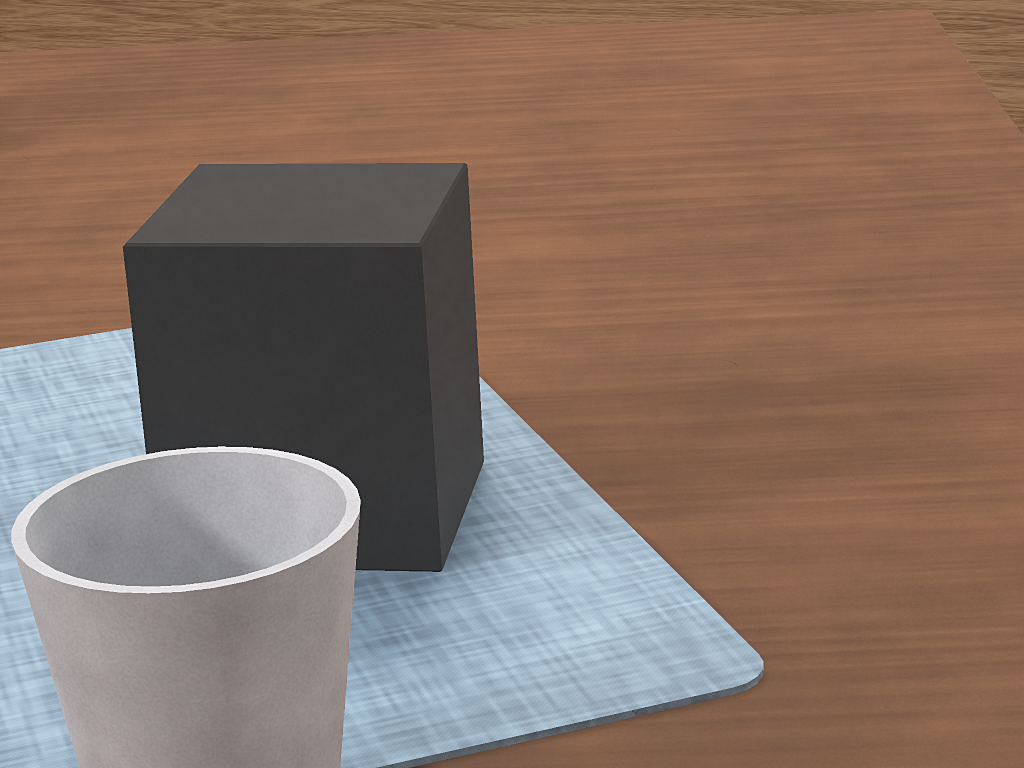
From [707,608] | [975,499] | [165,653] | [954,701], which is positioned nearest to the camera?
[165,653]

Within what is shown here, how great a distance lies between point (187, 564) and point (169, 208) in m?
0.150

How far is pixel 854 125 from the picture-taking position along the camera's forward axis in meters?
1.075

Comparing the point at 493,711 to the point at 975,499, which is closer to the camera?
the point at 493,711

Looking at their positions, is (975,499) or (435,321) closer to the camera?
(435,321)

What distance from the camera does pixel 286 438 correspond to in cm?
65.2

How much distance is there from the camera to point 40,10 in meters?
3.703

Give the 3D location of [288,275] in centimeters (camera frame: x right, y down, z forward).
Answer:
(-6.0, -2.9, 63.4)

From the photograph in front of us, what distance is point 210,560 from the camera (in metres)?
0.549

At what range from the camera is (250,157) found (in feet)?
3.520

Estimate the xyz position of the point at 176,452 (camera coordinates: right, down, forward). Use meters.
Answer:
(-0.077, 0.016, 0.544)

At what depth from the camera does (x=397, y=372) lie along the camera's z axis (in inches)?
25.18

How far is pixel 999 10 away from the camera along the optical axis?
326.5cm

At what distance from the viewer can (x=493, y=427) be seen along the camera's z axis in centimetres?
75.7

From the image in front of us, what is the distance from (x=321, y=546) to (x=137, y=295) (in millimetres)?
171

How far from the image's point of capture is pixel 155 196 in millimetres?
1022

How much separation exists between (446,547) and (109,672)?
0.619 feet

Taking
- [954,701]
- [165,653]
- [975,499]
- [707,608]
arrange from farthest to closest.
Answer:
1. [975,499]
2. [707,608]
3. [954,701]
4. [165,653]

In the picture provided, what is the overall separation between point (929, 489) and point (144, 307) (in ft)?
0.778

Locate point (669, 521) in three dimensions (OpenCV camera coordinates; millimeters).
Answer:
(46, 40, 690)

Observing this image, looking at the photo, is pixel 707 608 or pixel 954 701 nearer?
pixel 954 701

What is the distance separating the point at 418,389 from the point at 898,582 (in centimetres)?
14.1

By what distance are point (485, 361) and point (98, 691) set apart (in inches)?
13.41
